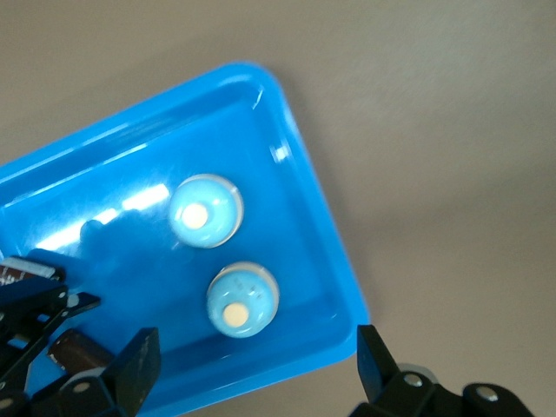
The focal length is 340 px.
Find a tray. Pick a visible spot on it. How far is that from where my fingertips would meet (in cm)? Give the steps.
Where the fingertips would meet: at (257, 332), depth: about 16.4 cm
Tray: at (83, 200), depth: about 31.5 cm
Forward = object depth - fingertip depth = 31.5 - 16.4 = 15.1 cm
Right of the fingertips: about -17.4 cm
Down from the fingertips: about -6.9 cm
Total distance = sqrt(forward^2 + right^2 + down^2) = sqrt(15.1^2 + (-17.4)^2 + (-6.9)^2) = 24.0 cm
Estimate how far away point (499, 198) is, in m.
0.29
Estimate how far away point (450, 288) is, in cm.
30.8
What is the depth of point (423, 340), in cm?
31.5
